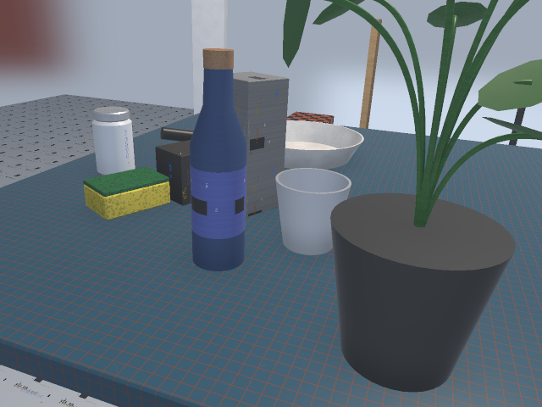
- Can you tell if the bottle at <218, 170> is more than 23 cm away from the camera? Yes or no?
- yes
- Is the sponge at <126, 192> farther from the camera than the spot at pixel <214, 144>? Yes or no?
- yes
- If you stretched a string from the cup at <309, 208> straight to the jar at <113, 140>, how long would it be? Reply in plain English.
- Around 39.0 cm, point to point.
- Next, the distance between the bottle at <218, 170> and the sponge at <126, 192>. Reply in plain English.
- That's roughly 21.4 cm.
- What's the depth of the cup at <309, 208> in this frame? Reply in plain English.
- It's roughly 51.2 cm from the lens.
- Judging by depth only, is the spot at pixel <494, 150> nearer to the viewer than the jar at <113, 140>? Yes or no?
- no
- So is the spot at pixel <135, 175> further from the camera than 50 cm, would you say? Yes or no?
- yes
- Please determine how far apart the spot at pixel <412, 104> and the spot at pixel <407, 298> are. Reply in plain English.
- They're about 12.8 cm apart.
